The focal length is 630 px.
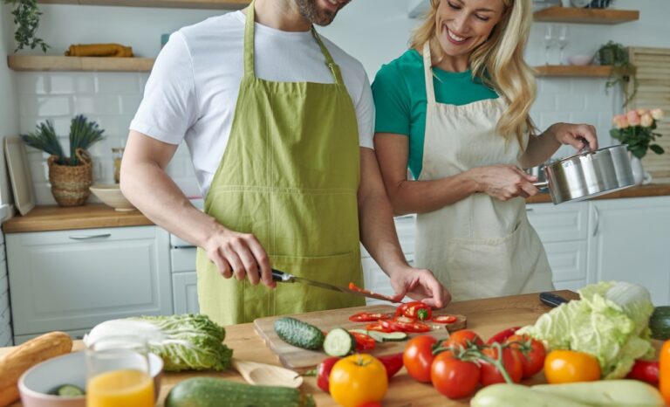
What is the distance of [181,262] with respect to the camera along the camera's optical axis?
2971mm

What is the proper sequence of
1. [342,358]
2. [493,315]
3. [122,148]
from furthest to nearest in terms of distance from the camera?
[122,148] > [493,315] > [342,358]

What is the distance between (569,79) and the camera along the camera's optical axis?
4047 mm

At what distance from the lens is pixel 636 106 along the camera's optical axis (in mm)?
4129

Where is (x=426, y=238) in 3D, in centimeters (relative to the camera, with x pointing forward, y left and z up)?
(186, -27, -10)

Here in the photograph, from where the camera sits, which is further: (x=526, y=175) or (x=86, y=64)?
(x=86, y=64)

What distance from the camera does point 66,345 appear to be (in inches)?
43.6

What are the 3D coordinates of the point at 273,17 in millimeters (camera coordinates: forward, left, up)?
(1607, 157, 475)

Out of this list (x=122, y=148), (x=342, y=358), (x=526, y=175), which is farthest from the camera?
(x=122, y=148)

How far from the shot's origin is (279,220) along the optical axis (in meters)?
1.50

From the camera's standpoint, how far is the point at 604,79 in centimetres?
411

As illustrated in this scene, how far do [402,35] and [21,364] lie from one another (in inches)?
126

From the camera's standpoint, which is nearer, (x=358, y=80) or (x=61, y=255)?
(x=358, y=80)

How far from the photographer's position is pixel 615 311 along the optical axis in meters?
1.03

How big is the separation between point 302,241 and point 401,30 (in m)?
2.56

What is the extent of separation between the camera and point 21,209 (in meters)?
2.93

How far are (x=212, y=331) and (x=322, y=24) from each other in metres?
0.80

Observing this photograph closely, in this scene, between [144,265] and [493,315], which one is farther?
[144,265]

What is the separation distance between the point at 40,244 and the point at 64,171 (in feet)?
1.62

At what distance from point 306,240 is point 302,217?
0.06 m

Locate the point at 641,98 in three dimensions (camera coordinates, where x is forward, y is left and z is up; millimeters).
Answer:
(4125, -2007, 688)

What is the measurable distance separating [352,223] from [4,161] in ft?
6.90

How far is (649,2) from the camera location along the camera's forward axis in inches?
164
